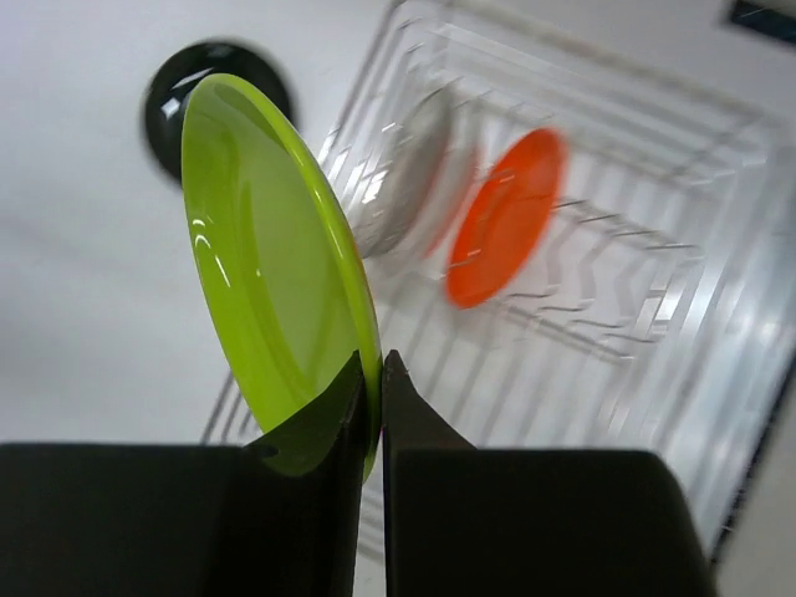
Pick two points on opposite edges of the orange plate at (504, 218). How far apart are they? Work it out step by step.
Physical size ≈ 14.5 cm
Opposite edges: (458, 307), (555, 131)
Apparent size = √((555 − 458)² + (307 − 131)²) = 201 px
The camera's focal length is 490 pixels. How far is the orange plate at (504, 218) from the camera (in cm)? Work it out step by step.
Depth = focal length × physical size / apparent size = 490 × 14.5 / 201 = 35.3 cm
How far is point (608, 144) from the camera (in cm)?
45.4
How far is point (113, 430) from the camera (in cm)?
47.7
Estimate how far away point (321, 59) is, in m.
0.474
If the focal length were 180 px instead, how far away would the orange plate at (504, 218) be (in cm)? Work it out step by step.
Depth = focal length × physical size / apparent size = 180 × 14.5 / 201 = 13.0 cm
